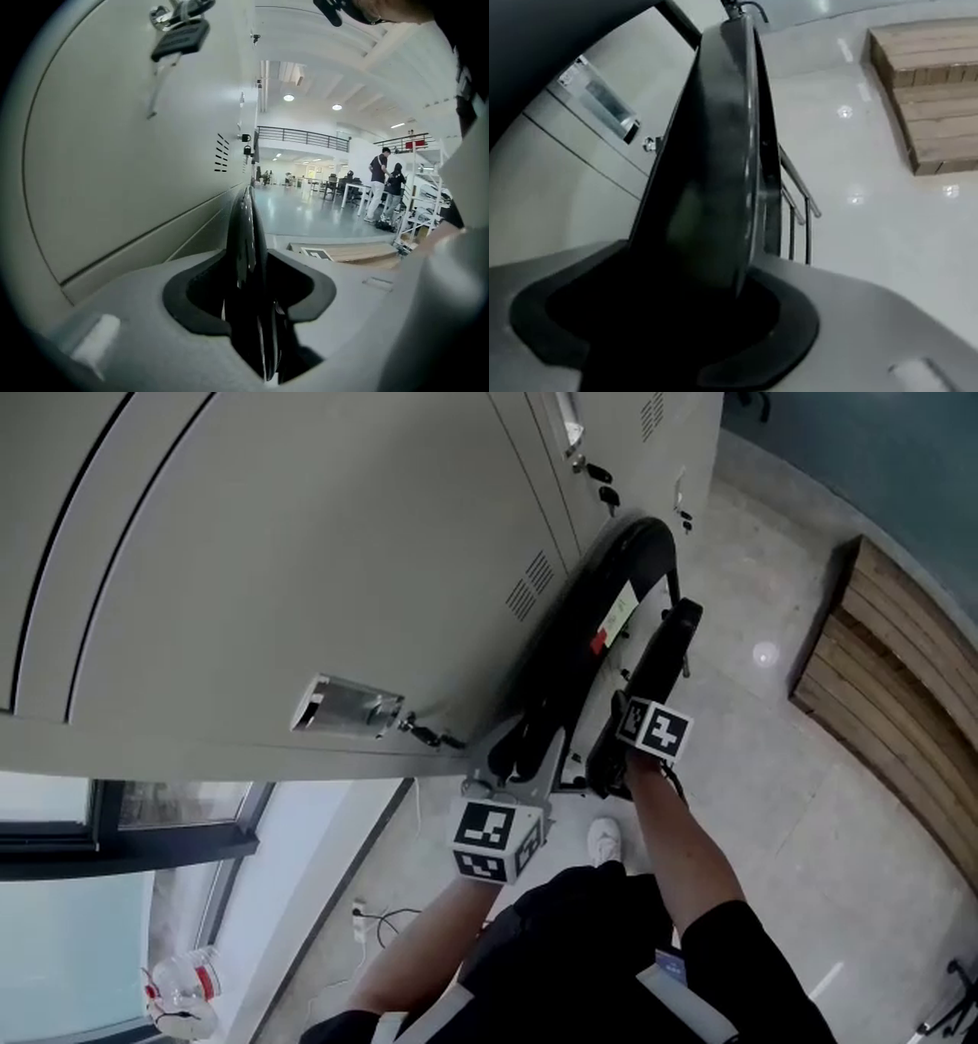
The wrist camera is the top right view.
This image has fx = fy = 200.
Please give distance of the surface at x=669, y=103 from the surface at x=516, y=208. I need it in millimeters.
approx. 227 mm
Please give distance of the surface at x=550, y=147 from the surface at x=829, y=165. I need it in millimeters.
approx. 902 mm
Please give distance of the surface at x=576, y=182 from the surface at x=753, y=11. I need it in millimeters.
approx. 1326 mm
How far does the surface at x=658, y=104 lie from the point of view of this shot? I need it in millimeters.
approx. 231 mm
